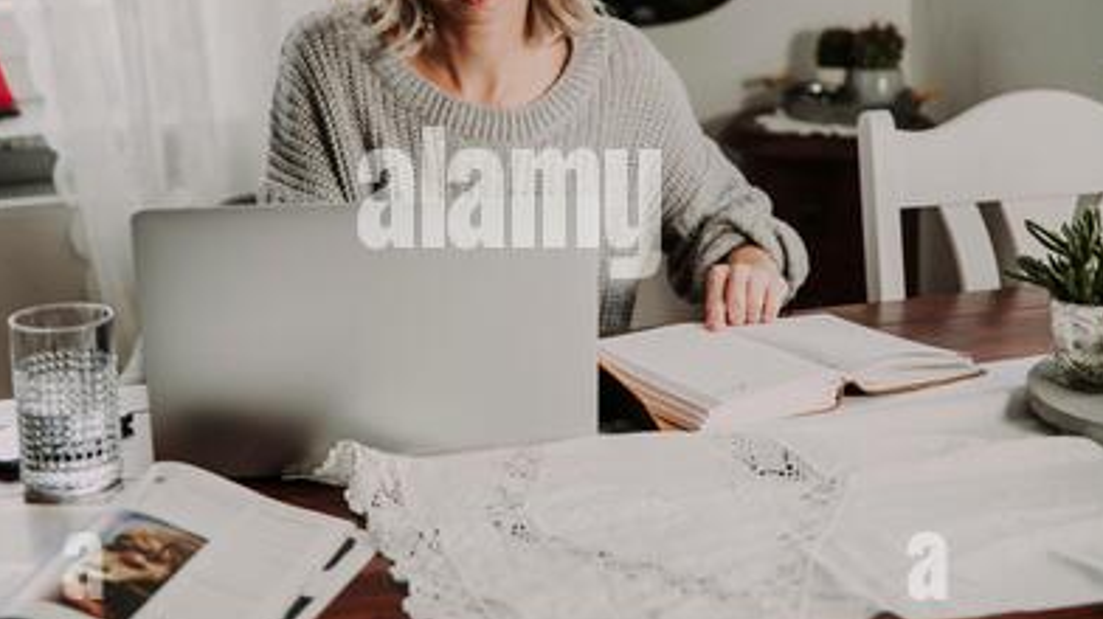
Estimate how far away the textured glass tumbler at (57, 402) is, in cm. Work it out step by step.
Endpoints: (61, 302), (75, 500)
True size ≈ 13.3 cm
Apparent size = √((75 - 61)² + (500 - 302)²) = 198 px
Focal length ≈ 1410 px
Depth = focal length × true size / apparent size = 1410 × 13.3 / 198 = 94.7 cm
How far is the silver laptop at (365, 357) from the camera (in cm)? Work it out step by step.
Endpoints: (140, 328), (598, 328)
True size ≈ 31.2 cm
Apparent size = 598 - 140 = 458 px
Depth = focal length × true size / apparent size = 1410 × 31.2 / 458 = 96.1 cm
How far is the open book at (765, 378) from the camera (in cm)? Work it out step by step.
Endpoints: (637, 397), (969, 356)
True size ≈ 26.2 cm
Apparent size = √((969 - 637)² + (397 - 356)²) = 335 px
Depth = focal length × true size / apparent size = 1410 × 26.2 / 335 = 110.3 cm
